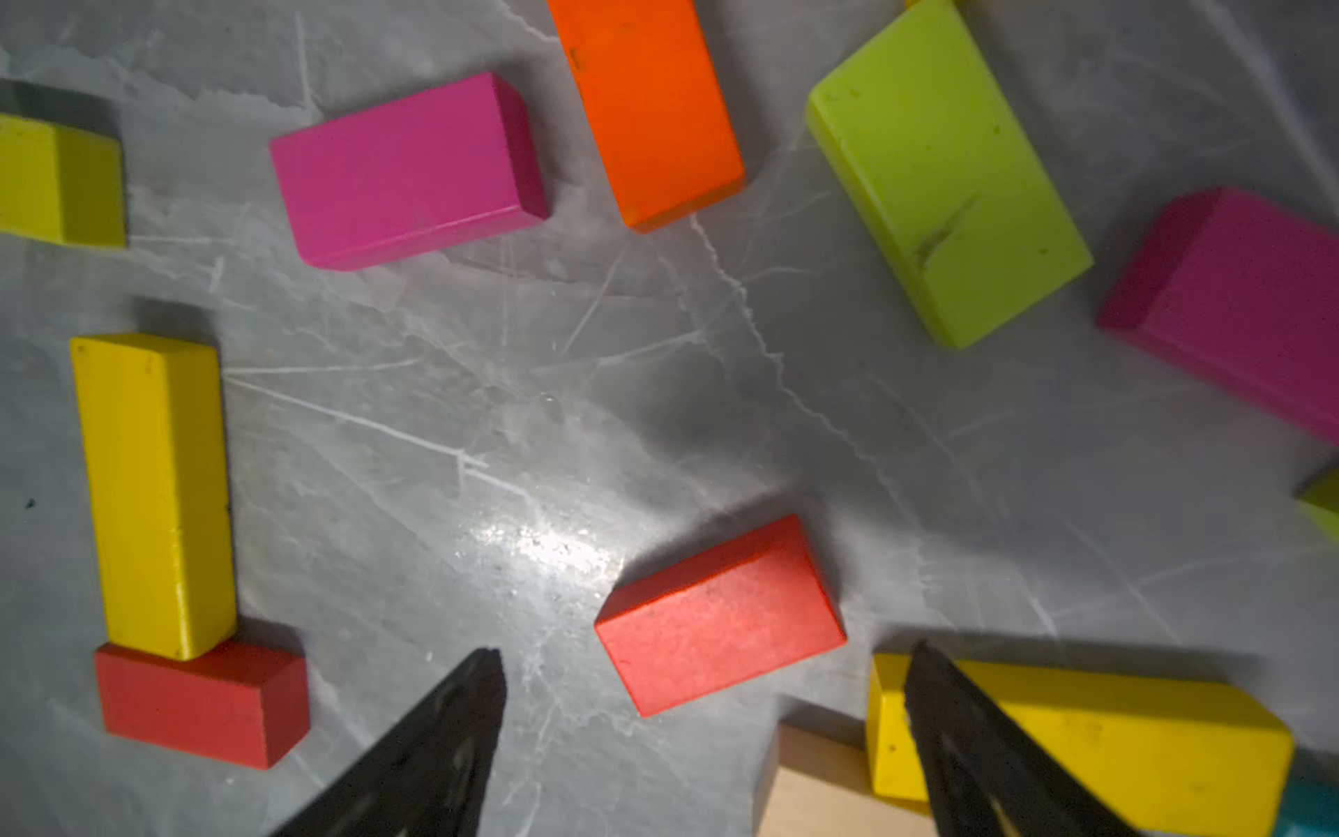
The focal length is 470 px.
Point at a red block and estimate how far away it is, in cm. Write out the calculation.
Location: (732, 614)
Endpoints: (613, 661), (822, 578)
Span in the image = sqrt((822 - 613)^2 + (661 - 578)^2) = 225 px
True span: about 5.9 cm
Distance = focal length * true span / span in the image = 470 * 5.9 / 225 = 12.3 cm
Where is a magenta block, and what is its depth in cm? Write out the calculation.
Location: (411, 178)
Endpoints: (287, 209), (532, 143)
Span in the image = sqrt((532 - 287)^2 + (209 - 143)^2) = 254 px
True span: about 6.3 cm
Distance = focal length * true span / span in the image = 470 * 6.3 / 254 = 11.7 cm
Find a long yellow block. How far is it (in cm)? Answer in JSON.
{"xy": [146, 381], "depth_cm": 13.0}
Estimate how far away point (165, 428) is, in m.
0.132
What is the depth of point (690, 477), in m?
0.129
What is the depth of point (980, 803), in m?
0.076
